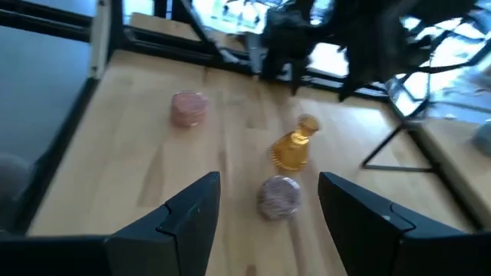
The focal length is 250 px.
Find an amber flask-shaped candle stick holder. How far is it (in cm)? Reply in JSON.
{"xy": [290, 146], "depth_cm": 43.6}
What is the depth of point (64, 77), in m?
0.43
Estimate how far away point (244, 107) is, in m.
0.52
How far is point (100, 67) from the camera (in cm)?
45.4
